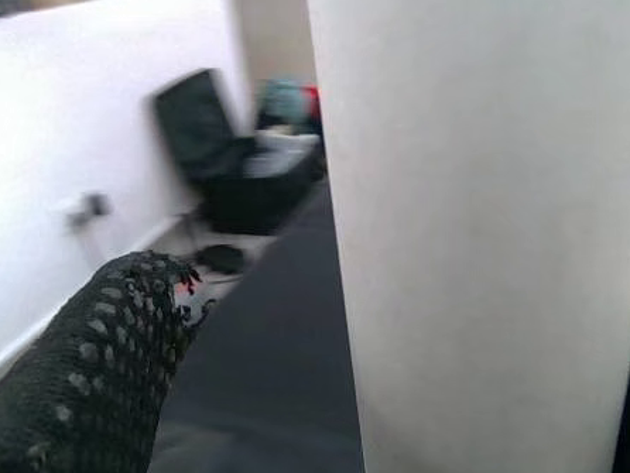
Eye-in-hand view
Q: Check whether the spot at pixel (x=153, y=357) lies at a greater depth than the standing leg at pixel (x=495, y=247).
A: Yes
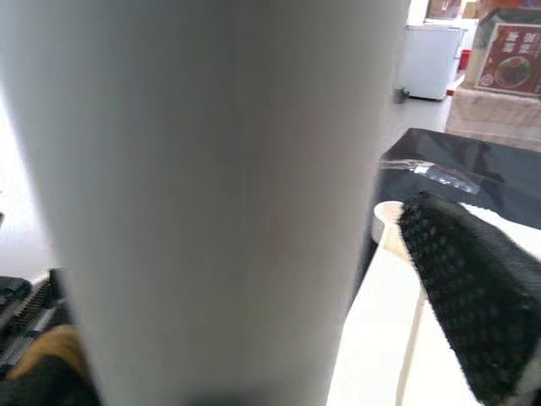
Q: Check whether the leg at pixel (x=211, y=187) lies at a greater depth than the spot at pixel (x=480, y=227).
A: No
